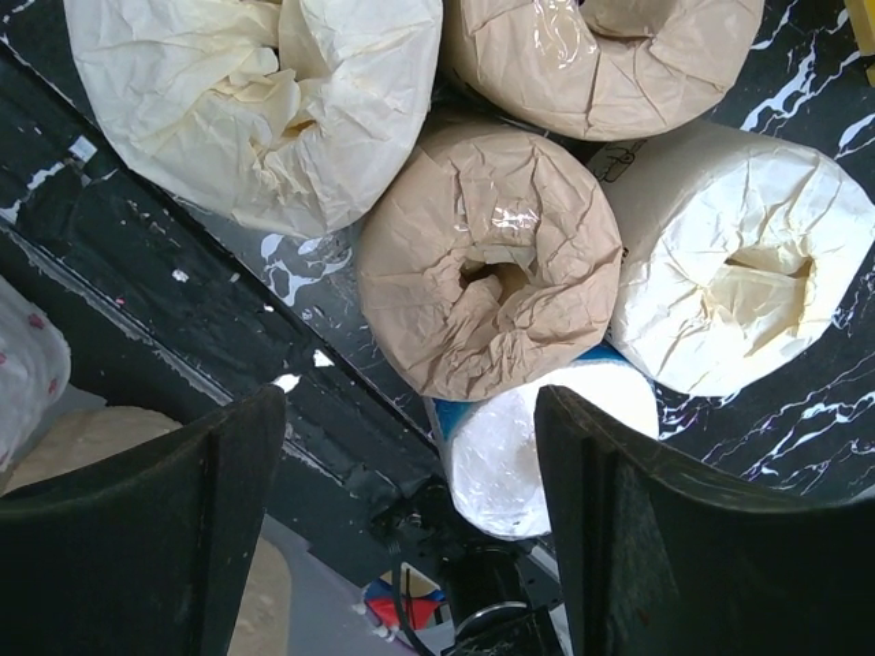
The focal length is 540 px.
Before I do anything, I need to know how wide the cream paper-wrapped roll near x=490, y=245 is. In centimeters, please. Round it.
Just about 10cm.
From the camera's point of view, which is nearer: the white roll near x=484, y=438 or the cream paper-wrapped roll near x=490, y=245?
the cream paper-wrapped roll
Need depth of the cream-wrapped roll near x=748, y=231 from the camera. In centimeters, please. Round it.
It's 21cm away.
